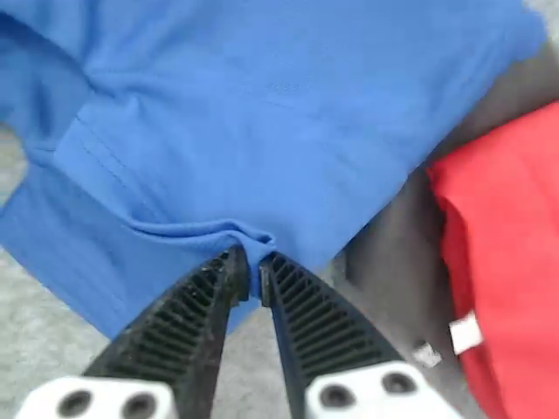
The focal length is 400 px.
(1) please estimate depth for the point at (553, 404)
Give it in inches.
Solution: 8
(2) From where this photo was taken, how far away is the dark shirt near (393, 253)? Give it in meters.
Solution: 0.18
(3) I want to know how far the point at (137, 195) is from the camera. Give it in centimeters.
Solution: 16
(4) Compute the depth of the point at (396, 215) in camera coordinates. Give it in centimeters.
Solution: 19
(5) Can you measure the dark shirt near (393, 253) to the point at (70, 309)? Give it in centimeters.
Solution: 15
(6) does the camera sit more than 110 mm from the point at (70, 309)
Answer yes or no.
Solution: Yes
